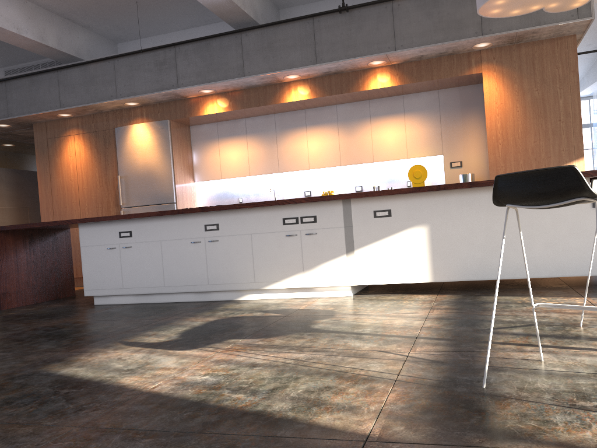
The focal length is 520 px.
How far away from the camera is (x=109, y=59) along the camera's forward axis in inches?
287

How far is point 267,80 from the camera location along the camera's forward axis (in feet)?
23.0

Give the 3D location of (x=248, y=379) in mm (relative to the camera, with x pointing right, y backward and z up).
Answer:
(-331, -2385, -666)

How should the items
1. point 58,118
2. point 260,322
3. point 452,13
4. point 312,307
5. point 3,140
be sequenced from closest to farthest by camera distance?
1. point 260,322
2. point 312,307
3. point 452,13
4. point 58,118
5. point 3,140

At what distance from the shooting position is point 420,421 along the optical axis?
1.74 meters

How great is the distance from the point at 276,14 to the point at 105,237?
4.22 metres

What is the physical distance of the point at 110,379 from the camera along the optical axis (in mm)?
2568

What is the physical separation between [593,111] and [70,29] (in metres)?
13.0

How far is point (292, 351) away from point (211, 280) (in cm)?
257

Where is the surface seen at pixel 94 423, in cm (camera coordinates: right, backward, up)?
(-86, -195, -71)

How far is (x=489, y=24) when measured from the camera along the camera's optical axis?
5910 mm

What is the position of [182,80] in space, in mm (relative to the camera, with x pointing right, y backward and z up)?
(-1891, -7083, 2126)

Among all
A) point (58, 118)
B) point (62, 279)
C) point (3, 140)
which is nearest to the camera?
point (62, 279)

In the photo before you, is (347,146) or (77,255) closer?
(347,146)

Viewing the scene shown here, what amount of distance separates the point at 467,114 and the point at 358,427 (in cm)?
605

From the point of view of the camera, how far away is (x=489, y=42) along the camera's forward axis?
20.1ft

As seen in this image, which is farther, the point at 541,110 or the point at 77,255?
the point at 77,255

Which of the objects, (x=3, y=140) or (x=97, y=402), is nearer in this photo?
(x=97, y=402)

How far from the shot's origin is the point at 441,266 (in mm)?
4586

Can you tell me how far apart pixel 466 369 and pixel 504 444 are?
0.77 m

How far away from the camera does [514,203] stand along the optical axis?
1.99m

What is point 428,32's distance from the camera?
611cm

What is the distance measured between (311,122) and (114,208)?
335 cm
